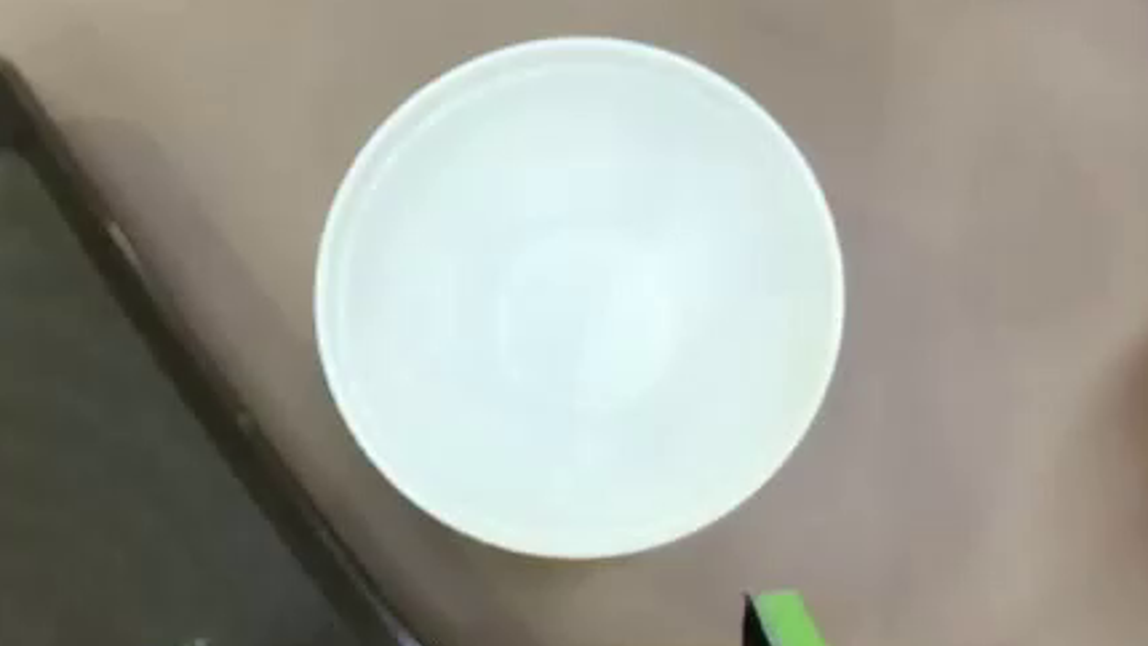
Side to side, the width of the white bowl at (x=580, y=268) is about 11.0 cm.
